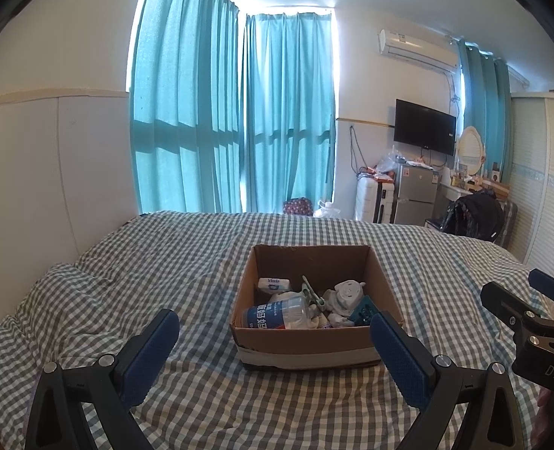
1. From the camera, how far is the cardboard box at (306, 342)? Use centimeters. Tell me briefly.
About 24.7 cm.
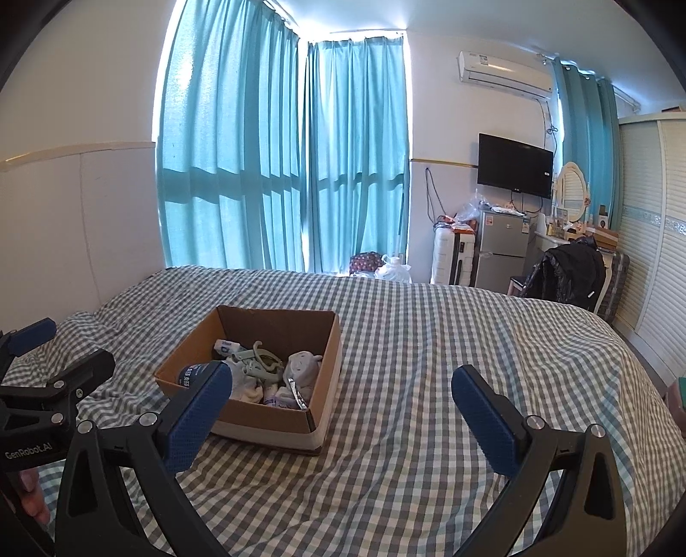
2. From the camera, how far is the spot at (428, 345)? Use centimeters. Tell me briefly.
About 44.2 cm.
